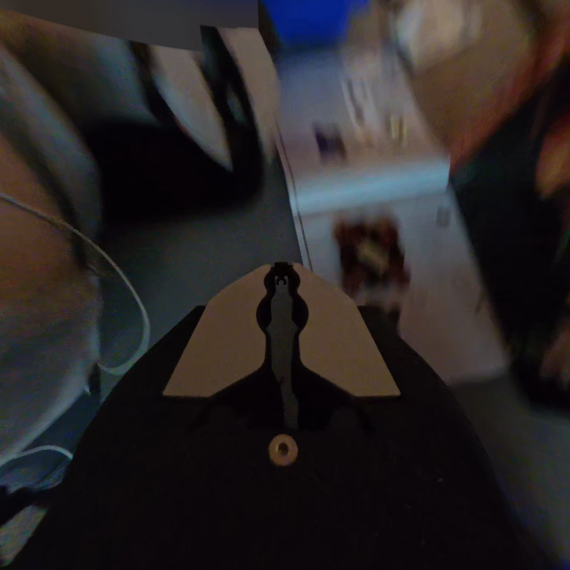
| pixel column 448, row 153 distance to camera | 26 centimeters |
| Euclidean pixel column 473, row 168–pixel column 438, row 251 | 8 centimeters |
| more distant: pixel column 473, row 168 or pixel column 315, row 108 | pixel column 315, row 108 |
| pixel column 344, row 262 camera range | 24 centimeters |
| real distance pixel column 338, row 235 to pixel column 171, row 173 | 19 centimeters |
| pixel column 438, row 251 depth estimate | 25 centimeters |
